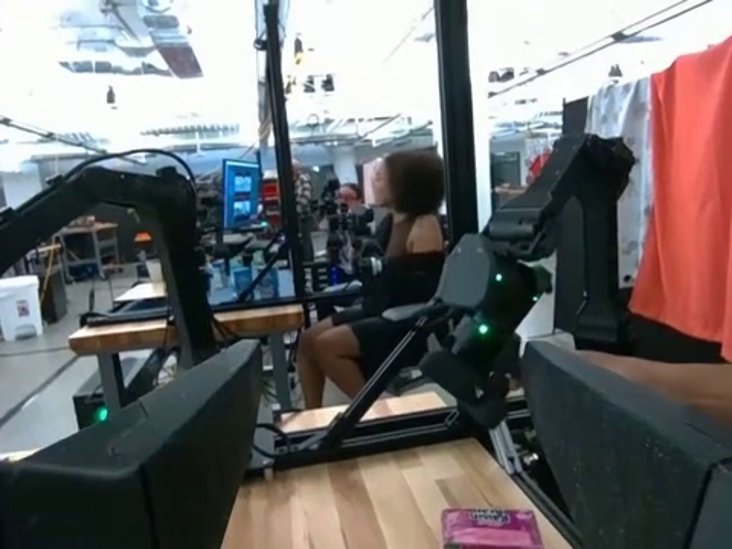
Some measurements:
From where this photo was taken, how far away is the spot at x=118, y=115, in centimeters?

Estimated at 488.6 centimeters.

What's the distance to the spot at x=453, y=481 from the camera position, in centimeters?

I'd say 64.8 centimeters.

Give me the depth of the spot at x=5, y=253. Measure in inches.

The camera is 19.0 inches from the spot at x=5, y=253.

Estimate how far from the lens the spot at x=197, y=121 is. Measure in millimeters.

Roughly 5051 millimeters from the viewpoint.

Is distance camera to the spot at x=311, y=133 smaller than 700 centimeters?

yes

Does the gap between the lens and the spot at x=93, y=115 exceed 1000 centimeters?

no

